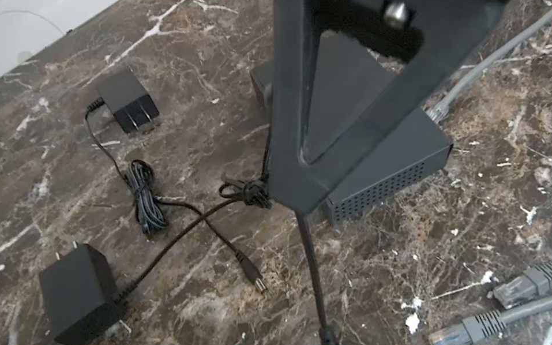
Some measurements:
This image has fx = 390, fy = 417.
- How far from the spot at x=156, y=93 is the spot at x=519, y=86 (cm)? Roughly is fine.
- about 34cm
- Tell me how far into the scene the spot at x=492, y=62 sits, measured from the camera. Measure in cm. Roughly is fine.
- about 31cm
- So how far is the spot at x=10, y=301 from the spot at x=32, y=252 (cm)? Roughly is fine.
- about 4cm
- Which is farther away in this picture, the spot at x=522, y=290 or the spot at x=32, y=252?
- the spot at x=32, y=252
